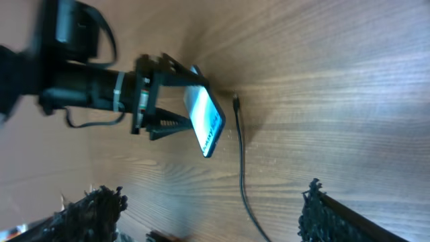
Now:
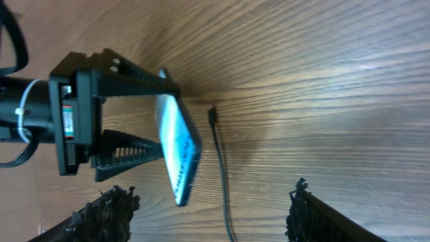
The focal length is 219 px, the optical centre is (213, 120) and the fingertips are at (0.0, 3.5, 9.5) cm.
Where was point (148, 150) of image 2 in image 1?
[182, 123]
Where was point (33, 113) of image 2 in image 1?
[124, 93]
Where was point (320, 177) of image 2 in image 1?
[315, 154]
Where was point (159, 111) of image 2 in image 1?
[190, 97]
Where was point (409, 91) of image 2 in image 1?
[386, 91]
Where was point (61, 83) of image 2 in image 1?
[143, 77]
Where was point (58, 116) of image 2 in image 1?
[138, 96]
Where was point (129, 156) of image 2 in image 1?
[172, 127]
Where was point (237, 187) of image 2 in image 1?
[251, 160]
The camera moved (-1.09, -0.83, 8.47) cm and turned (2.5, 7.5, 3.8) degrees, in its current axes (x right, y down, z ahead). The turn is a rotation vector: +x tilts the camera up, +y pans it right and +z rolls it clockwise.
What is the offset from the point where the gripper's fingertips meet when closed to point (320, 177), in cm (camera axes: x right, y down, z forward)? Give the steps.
In image 1: (315, 154)
Lens distortion: small
Corrected for the turn = (315, 154) rotated by (-2.5, -7.5, -3.8) degrees = (285, 156)
Parallax in x = 285 - 320 = -35 px
Pixels from centre = 285 - 213 = 72 px
Depth = (focal length · move right - pixels from centre · move ahead) / parallax = (219 · (-1.09) - 72 · 8.47) / (-35) = (-238.71 - 609.84) / (-35) = -848.55 / (-35) = 24.2 cm
Right of the camera = (x - centre x) · depth / focal length = (320 - 213) · 24.2 / 219 = 11.8 cm
Down from the camera = (y - centre y) · depth / focal length = (177 - 120) · 24.2 / 219 = 6.3 cm
Offset = (right, down, depth) - fingertips = (11.8, 6.3, 24.2) - (0.0, 3.5, 9.5) = (11.8, 2.8, 14.7) cm
Between the fingers? no
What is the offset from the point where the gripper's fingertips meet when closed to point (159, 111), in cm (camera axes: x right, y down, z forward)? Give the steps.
In image 1: (190, 97)
Lens distortion: small
Corrected for the turn = (190, 97) rotated by (-2.5, -7.5, -3.8) degrees = (159, 109)
Parallax in y = 109 - 111 = -2 px, too small to triangulate
Estimated depth ≈ 27.5 cm
Right of the camera = (x - centre x) · depth / focal length = (159 - 213) · 27.5 / 219 = -6.8 cm
Down from the camera = (y - centre y) · depth / focal length = (111 - 120) · 27.5 / 219 = -1.1 cm
Offset = (right, down, depth) - fingertips = (-6.8, -1.1, 27.5) - (0.0, 3.5, 9.5) = (-6.8, -4.6, 18.0) cm
Between the fingers? no
